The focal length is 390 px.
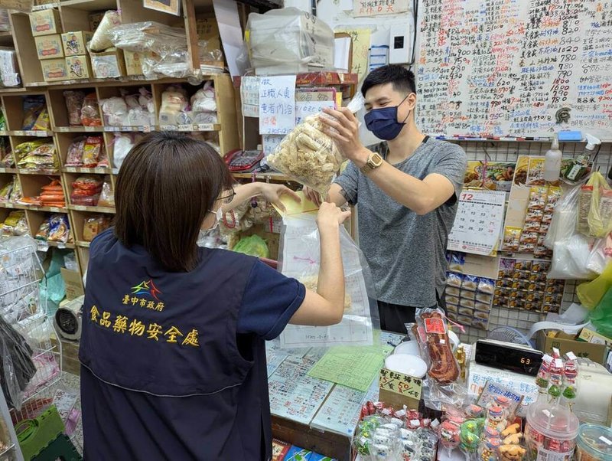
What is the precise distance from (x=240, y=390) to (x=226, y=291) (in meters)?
0.27

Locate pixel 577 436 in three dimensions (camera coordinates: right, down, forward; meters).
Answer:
(0.58, 0.44, 0.83)

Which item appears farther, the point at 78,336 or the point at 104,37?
the point at 78,336

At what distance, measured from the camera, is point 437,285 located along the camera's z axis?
178cm

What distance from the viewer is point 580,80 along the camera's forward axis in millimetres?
2182

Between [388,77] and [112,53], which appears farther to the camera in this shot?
[112,53]

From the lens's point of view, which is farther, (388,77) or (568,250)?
(568,250)

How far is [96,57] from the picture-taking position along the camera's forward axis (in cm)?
253

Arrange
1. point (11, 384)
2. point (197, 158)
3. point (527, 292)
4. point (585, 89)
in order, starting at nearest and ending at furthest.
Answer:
1. point (197, 158)
2. point (11, 384)
3. point (585, 89)
4. point (527, 292)

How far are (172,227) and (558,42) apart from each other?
7.92 feet

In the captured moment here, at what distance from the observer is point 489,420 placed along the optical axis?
3.02ft

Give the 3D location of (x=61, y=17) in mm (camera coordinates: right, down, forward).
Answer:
(-1671, -1457, 2660)

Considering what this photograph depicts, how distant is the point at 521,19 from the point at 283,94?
1428 mm

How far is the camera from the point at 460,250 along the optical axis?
106 inches

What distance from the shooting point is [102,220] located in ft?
10.6

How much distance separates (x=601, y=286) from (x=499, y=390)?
1.69 meters

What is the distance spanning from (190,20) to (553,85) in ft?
7.00

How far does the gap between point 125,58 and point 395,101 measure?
5.91 ft

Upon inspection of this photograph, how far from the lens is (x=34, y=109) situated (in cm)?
330

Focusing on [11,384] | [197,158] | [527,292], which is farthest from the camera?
[527,292]

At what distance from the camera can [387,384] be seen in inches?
41.1

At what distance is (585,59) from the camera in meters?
2.15

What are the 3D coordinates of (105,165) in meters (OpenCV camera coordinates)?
(-1.50, -0.48, 2.92)
